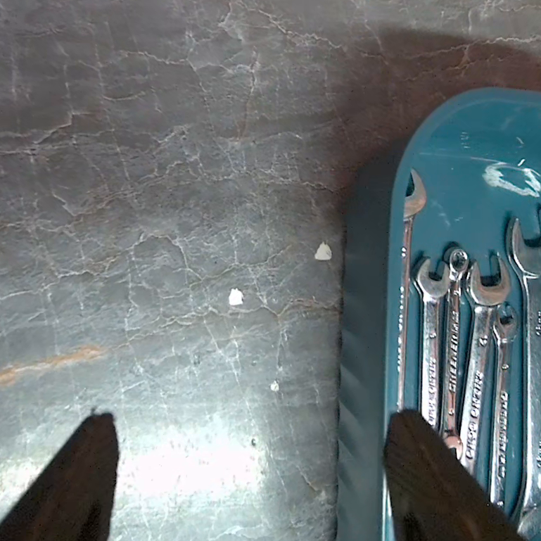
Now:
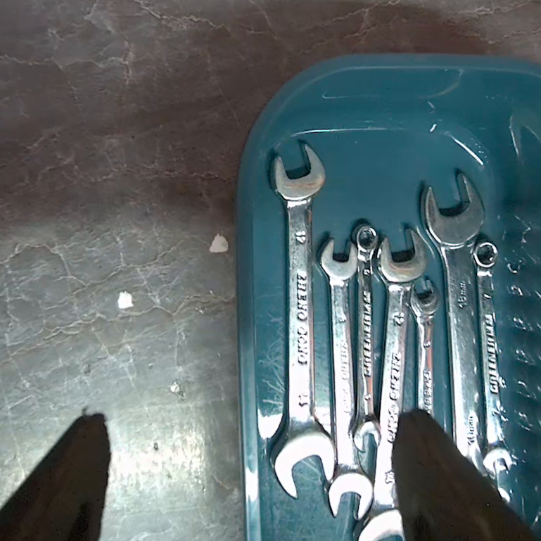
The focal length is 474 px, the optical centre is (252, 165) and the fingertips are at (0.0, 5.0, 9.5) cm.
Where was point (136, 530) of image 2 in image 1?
[229, 523]
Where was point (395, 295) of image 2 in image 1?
[480, 317]
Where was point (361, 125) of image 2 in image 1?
[460, 153]
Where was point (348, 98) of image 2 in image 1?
[463, 126]
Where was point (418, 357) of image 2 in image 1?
[497, 379]
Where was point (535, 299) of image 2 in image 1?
out of view
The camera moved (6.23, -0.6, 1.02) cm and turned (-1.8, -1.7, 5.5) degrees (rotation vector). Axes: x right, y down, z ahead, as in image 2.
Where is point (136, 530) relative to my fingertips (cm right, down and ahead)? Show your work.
Match in image 1: (229, 523)
Lens distortion: small
With the camera's turn undone = (229, 523) rotated by (1.8, 1.7, -5.5) degrees = (276, 500)
Parallax in x = 276 - 136 = 140 px
Pixels from centre = 276 - 252 = 24 px
Depth = (focal length · move right - pixels from centre · move ahead) / parallax = (474 · 6.23 - 24 · 1.02) / 140 = (2953.02 - 24.48) / 140 = 2928.54 / 140 = 20.9 cm
Right of the camera ≈ -5.2 cm
Down from the camera ≈ 15.1 cm
From the fingertips = (right, down, depth) - fingertips = (-5.2, 15.1, 20.9) - (0.0, 5.0, 9.5) = (-5.2, 10.1, 11.4) cm
If I closed now, would that point be between the fingertips? no
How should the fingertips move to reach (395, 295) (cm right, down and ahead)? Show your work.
Match in image 1: (480, 317)
Lens distortion: small
With the camera's turn undone = (480, 317) rotated by (1.8, 1.7, -5.5) degrees = (508, 280)
Parallax in x = 508 - 395 = 113 px
Pixels from centre = 508 - 252 = 256 px
Depth = (focal length · move right - pixels from centre · move ahead) / parallax = (474 · 6.23 - 256 · 1.02) / 113 = (2953.02 - 261.12) / 113 = 2691.9 / 113 = 23.8 cm
Right of the camera ≈ 7.1 cm
Down from the camera ≈ 6.1 cm
From the fingertips = (right, down, depth) - fingertips = (7.1, 6.1, 23.8) - (0.0, 5.0, 9.5) = (7.1, 1.1, 14.3) cm
If I closed now, would that point be between the fingertips? no
